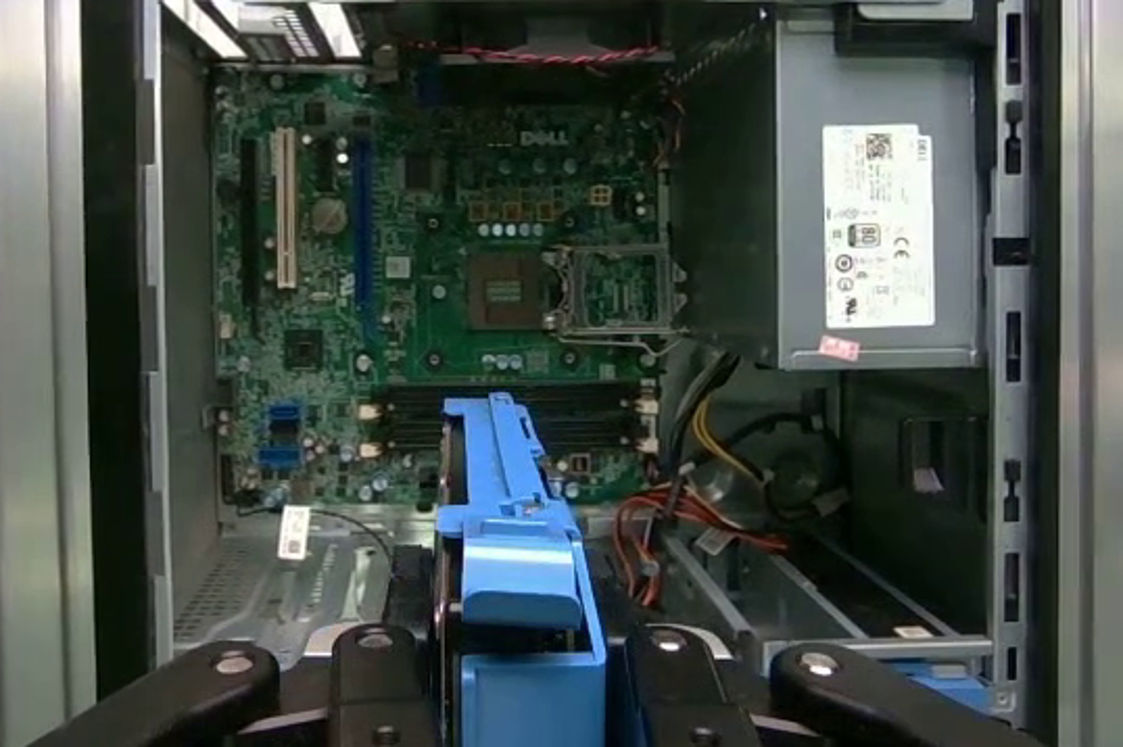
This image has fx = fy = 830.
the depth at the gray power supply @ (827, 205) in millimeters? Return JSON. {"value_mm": 316}
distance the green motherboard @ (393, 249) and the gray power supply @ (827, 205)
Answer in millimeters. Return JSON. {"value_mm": 224}
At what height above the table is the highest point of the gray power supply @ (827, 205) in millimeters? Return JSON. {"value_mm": 162}
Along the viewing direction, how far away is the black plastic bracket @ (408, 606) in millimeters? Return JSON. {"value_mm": 127}
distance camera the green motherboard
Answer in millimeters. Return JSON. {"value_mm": 453}
